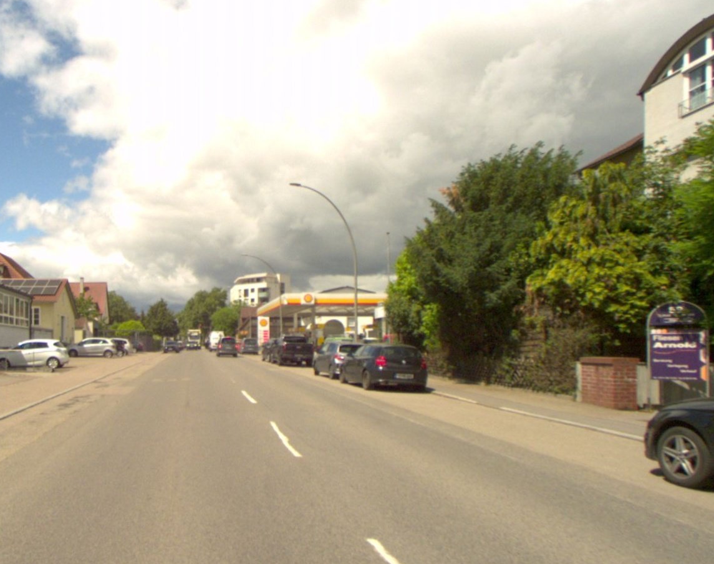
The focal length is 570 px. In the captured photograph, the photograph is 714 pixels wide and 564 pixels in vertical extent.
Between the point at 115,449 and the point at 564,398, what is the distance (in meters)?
11.3

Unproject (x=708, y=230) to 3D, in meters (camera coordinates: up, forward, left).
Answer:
(0.91, 14.26, -6.62)

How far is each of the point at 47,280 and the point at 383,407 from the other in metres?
38.5

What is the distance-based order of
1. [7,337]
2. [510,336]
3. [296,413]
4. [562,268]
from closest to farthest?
[296,413] < [562,268] < [510,336] < [7,337]

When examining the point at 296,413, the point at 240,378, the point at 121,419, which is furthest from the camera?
the point at 240,378

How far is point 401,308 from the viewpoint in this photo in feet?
80.5

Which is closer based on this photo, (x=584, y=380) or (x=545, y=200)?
(x=584, y=380)

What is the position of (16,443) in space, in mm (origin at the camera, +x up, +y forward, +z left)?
(-2550, 7784, 5385)

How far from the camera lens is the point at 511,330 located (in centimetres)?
1774

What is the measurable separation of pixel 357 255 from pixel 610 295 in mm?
18005

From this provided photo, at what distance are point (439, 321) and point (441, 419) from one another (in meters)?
9.67

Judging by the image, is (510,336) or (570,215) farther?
(510,336)

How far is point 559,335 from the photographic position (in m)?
15.7

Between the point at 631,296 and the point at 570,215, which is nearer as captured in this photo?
the point at 631,296

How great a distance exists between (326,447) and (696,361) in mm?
9256

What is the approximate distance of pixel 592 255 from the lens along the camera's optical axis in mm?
15788

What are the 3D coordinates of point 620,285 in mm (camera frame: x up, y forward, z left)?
(-208, 15084, -5481)

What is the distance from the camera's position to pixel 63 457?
7.05m

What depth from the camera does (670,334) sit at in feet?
57.9

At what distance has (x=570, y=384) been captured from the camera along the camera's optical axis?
15.3m

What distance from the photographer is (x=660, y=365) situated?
1458 centimetres

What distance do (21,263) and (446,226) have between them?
206 ft

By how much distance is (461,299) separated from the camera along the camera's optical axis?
1931cm
